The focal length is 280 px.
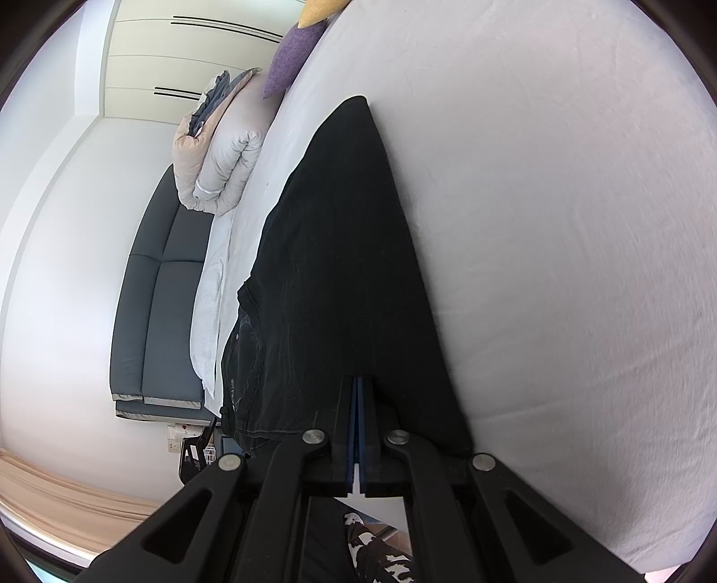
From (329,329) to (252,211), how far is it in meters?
0.60

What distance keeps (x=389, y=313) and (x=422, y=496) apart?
0.08 m

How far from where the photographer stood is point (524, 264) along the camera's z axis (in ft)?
0.24

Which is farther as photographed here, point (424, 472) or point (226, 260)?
point (226, 260)

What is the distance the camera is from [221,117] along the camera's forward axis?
83.3cm

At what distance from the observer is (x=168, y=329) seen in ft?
4.41

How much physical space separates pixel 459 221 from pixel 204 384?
54.04 inches

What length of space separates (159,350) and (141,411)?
39.9cm

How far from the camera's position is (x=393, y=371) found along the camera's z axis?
114 mm

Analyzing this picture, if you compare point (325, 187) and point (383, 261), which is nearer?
point (383, 261)

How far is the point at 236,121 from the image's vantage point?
796 millimetres

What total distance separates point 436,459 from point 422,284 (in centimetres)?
6.9

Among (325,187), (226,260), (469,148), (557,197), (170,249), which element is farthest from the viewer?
(170,249)

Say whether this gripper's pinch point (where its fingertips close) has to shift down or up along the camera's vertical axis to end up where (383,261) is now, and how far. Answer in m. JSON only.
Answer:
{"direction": "up", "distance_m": 0.059}

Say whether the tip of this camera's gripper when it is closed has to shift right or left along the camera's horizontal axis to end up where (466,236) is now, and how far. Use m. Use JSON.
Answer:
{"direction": "right", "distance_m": 0.039}

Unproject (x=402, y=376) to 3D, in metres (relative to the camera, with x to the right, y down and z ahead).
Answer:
(0.017, 0.028, 0.110)

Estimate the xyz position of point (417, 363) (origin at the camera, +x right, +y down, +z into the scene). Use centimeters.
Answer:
(2.3, 2.2, 10.6)

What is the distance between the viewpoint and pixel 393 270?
12.3 cm

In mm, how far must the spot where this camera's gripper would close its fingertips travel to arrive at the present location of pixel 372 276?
52

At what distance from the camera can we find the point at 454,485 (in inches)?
2.49

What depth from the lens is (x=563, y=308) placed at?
0.199 feet

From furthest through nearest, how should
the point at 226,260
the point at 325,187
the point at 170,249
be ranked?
the point at 170,249
the point at 226,260
the point at 325,187

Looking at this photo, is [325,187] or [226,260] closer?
[325,187]

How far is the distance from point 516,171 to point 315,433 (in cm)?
11.2

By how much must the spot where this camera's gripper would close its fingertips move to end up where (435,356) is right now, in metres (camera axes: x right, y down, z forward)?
(0.028, -0.018, -0.027)

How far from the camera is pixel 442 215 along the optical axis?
4.18 inches

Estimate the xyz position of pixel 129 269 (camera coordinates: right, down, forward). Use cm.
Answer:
(-148.5, -25.3, 128.7)
